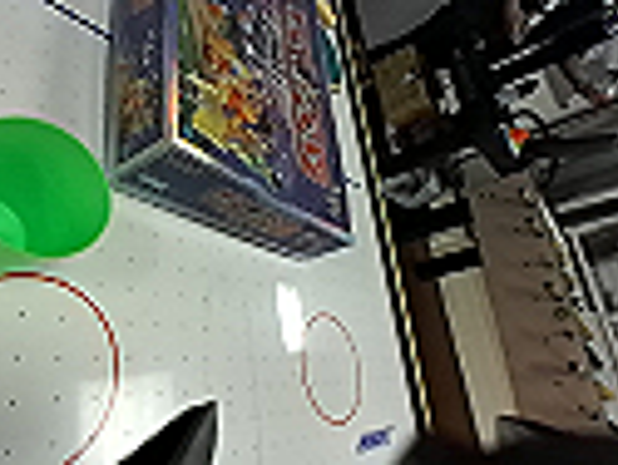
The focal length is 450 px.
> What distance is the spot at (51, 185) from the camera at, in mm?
265 mm
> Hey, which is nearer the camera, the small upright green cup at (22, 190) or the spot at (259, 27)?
the small upright green cup at (22, 190)
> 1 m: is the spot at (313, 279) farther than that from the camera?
no
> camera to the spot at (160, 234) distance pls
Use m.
0.379 m
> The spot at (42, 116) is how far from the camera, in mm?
321 mm
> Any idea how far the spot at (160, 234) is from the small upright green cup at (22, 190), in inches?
4.9 in
